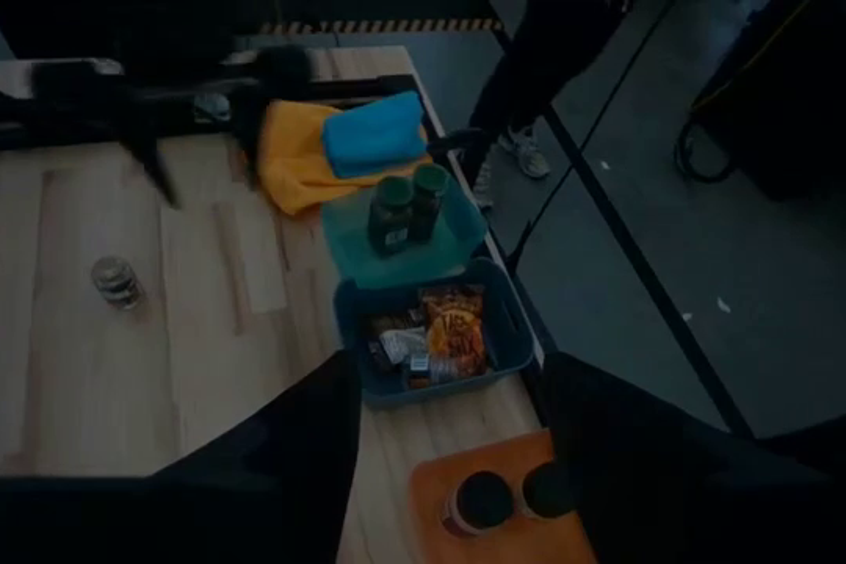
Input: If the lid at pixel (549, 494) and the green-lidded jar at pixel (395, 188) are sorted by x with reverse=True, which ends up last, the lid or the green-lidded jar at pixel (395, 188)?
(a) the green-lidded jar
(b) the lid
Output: (a) the green-lidded jar
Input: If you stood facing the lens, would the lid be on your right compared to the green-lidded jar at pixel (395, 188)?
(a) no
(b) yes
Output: (a) no
